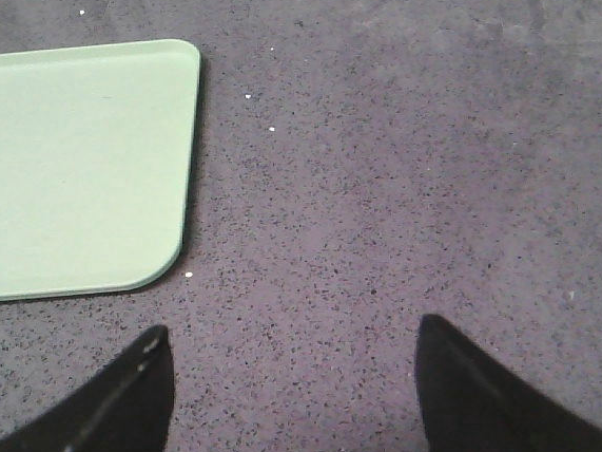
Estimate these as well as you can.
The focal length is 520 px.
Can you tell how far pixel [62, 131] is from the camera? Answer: 0.423 meters, roughly.
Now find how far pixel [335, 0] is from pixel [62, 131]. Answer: ~0.295 meters
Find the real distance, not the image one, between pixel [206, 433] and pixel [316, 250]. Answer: It comes to 0.128 meters.
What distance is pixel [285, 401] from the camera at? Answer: 0.281 meters or so.
